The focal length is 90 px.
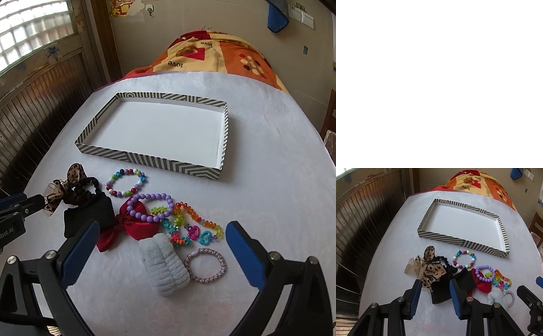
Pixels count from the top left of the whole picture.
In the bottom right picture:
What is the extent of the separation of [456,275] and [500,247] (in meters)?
0.24

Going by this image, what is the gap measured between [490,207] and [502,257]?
310 millimetres

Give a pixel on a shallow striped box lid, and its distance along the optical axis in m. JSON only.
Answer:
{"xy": [446, 238], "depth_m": 0.288}

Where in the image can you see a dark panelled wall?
(345,224)

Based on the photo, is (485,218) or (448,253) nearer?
(448,253)

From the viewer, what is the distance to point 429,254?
24.6 centimetres

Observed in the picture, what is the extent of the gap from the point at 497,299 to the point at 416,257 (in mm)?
247

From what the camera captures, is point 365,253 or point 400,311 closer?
point 400,311

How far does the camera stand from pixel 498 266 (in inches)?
10.62

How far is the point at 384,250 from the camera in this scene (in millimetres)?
272

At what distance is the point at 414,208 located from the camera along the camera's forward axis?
40.4cm

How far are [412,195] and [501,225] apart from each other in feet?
1.65

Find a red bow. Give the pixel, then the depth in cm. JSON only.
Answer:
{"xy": [480, 285], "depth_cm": 21.5}

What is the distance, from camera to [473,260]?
0.27 m

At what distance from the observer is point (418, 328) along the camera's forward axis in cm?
16.1

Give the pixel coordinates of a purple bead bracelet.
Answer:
(485, 273)

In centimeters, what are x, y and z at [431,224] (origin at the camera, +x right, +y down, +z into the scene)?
(-2.9, -10.8, 34.7)

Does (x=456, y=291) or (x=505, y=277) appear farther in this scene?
(x=505, y=277)

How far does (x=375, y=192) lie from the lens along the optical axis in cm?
28.7

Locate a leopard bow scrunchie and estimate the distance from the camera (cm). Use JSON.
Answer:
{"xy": [431, 269], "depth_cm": 16.9}

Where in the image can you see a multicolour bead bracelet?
(464,260)

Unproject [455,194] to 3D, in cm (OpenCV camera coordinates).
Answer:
(9.0, -31.5, 43.5)

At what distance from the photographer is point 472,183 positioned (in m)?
0.46
